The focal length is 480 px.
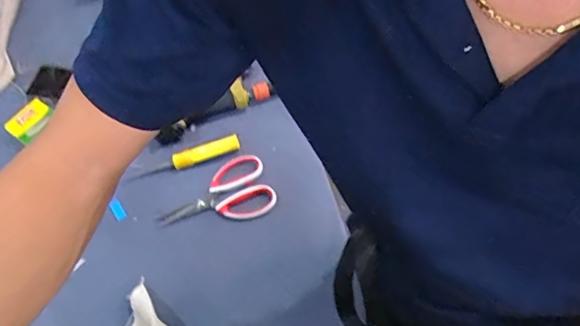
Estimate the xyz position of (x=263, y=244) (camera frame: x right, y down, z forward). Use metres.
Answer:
(-0.041, 0.126, 0.737)

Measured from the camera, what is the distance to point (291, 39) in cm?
27.4

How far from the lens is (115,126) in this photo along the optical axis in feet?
1.051

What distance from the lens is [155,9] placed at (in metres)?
0.273

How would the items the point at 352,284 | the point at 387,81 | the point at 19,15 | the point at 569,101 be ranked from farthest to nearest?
the point at 19,15
the point at 352,284
the point at 387,81
the point at 569,101

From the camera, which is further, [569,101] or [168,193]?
[168,193]

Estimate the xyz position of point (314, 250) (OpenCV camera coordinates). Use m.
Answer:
(0.037, 0.133, 0.722)

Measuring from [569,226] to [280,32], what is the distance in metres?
0.232

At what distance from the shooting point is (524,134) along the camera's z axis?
270 millimetres

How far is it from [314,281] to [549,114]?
49.9 cm

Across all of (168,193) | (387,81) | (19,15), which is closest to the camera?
(387,81)

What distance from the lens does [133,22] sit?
0.917 ft

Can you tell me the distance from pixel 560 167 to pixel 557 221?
0.196 feet

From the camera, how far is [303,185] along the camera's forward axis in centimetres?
77.6

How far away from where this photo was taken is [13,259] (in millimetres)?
279

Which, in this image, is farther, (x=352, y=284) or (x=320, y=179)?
(x=320, y=179)

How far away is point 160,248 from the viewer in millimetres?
736

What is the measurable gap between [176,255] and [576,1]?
641mm

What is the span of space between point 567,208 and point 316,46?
193 mm

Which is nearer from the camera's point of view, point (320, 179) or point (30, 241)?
point (30, 241)

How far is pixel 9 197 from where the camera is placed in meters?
0.286

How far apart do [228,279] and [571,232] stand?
497 mm

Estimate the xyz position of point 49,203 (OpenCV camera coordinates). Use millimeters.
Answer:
(-150, 25, 297)
